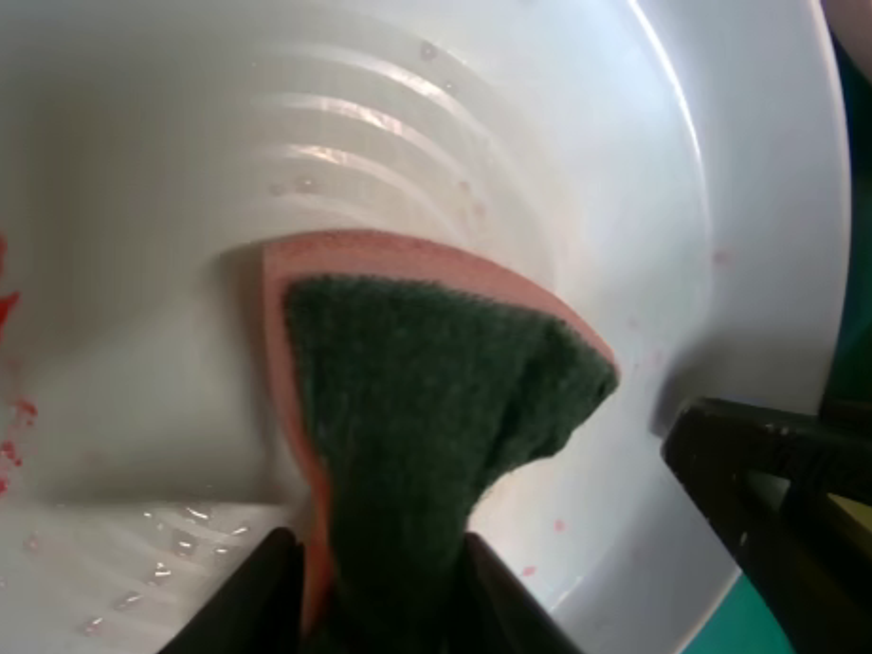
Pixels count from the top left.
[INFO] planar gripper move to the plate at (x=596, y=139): right: 0.038 meters, then up: 0.058 meters
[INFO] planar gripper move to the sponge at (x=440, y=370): right: 0.010 meters, then up: 0.033 meters
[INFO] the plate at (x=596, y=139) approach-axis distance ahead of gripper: 0.037 meters
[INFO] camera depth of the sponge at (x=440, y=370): 0.081 meters
